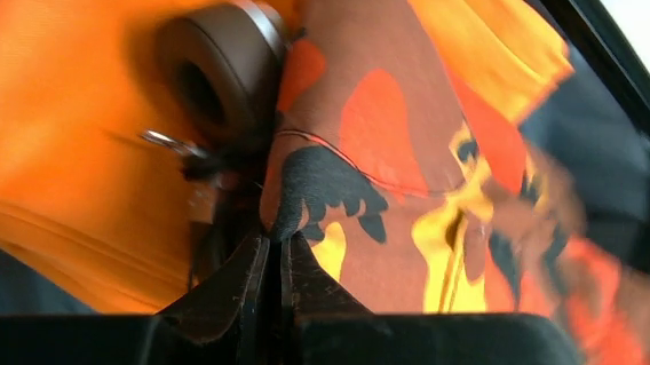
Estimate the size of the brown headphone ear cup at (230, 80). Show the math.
True span ≈ 5.7 cm
Edge pixels: (206, 7), (248, 132)
Apparent span = √((248 - 206)² + (132 - 7)²) = 132 px
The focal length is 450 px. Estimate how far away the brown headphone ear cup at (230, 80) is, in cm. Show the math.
Distance = focal length × true span / apparent span = 450 × 5.7 / 132 = 19.4 cm
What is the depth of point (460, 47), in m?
0.268
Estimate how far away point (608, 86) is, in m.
0.298
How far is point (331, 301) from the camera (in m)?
0.086
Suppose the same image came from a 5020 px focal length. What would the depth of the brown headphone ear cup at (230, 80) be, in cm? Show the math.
Distance = focal length × true span / apparent span = 5020 × 5.7 / 132 = 216.8 cm
